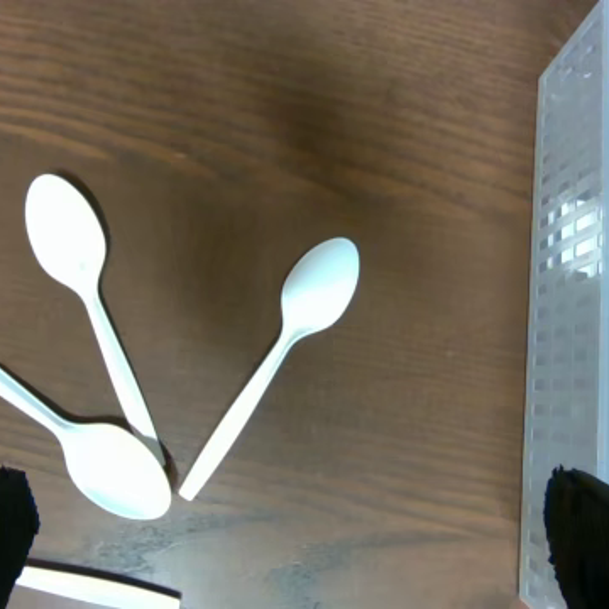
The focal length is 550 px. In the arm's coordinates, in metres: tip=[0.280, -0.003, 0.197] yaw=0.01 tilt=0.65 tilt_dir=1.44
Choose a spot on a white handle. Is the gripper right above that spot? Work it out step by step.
White handle: at (235, 416)
Where the gripper would land: (240, 437)
Offset right in the image ≈ -0.002 m
Offset up in the image ≈ 0.010 m
Image right, in the arm's axes = (cos(yaw), sin(yaw)) = (cos(0.01), sin(0.01)) = (1.000, 0.010)
Image up, in the arm's axes = (-sin(yaw), cos(yaw)) = (-0.010, 1.000)
Move = offset right × image right + offset up × image up = -0.002 × (1.000, 0.010) + 0.010 × (-0.010, 1.000) = (-0.002, 0.010) m
Target = tip + move = (0.280, -0.003) + (-0.002, 0.010) = (0.278, 0.007) m
Distance to move = √((-0.002)² + 0.010²) = 0.010 m
Lined up (within 0.02 m)? 0.010 < 0.02, so yes
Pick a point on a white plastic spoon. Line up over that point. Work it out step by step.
White plastic spoon: at (322, 279)
Where the gripper would land: (240, 437)
Offset right in the image ≈ 0.045 m
Offset up in the image ≈ 0.088 m
Image right, in the arm's axes = (cos(yaw), sin(yaw)) = (cos(0.01), sin(0.01)) = (1.000, 0.010)
Image up, in the arm's axes = (-sin(yaw), cos(yaw)) = (-0.010, 1.000)
Move = offset right × image right + offset up × image up = 0.045 × (1.000, 0.010) + 0.088 × (-0.010, 1.000) = (0.044, 0.088) m
Target = tip + move = (0.280, -0.003) + (0.044, 0.088) = (0.324, 0.085) m
Distance to move = √(0.044² + 0.088²) = 0.098 m
Lined up already (within 0.02 m)? 0.098 ≥ 0.02, so no
